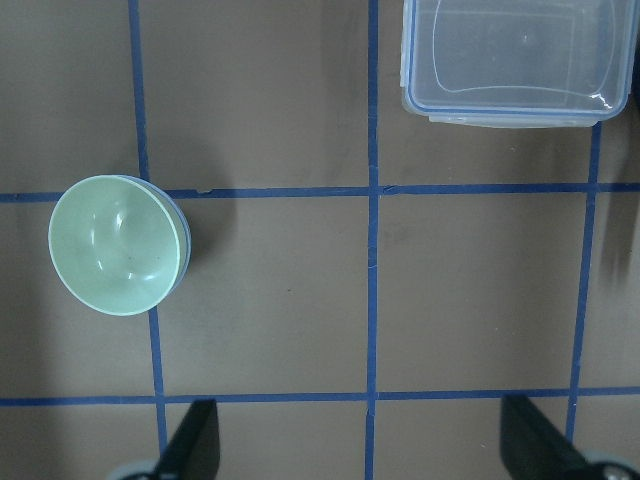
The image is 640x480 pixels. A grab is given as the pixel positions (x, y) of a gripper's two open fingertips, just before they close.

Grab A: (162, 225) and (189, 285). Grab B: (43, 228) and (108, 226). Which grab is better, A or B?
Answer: B

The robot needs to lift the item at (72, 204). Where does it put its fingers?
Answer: [[128, 254], [157, 312]]

